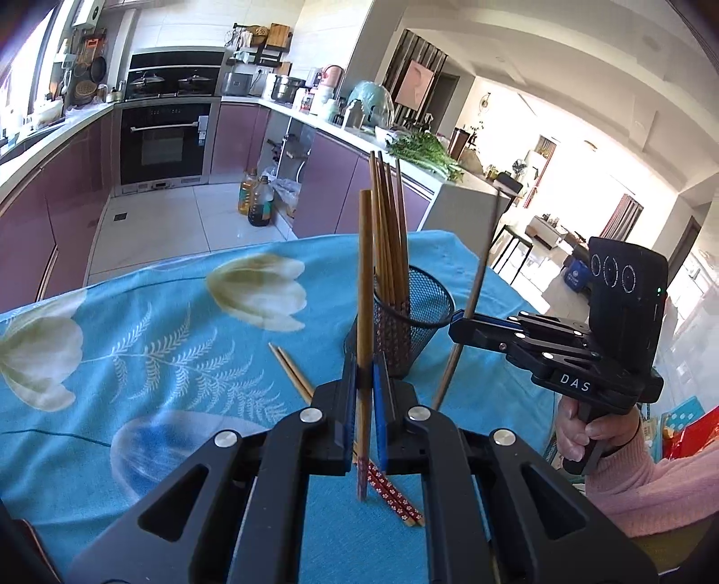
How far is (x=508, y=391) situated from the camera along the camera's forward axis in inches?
12.53

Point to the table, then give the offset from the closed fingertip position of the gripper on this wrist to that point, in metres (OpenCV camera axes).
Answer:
[134, 351], offset (-0.215, 0.023, 0.061)

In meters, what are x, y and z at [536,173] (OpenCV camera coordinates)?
(3.687, -2.469, 4.630)

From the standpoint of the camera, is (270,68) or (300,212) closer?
(300,212)

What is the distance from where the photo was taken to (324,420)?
0.252 ft

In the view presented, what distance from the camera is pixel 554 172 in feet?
14.135

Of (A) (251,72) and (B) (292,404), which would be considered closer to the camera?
(B) (292,404)

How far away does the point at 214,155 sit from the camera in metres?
1.840

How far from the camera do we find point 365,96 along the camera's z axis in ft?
4.608

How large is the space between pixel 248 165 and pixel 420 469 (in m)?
2.516

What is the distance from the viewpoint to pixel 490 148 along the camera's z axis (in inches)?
166.53

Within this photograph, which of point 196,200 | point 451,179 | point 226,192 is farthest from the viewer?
point 226,192

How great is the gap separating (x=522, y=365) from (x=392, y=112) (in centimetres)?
187.6

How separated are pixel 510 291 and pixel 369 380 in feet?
1.734

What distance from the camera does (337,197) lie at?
1.206 metres

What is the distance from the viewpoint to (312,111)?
4.951 ft

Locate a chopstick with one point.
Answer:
(365, 287)

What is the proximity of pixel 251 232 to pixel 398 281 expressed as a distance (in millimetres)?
1640

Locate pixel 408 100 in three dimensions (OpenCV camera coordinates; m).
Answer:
(0.632, -2.587, 3.103)
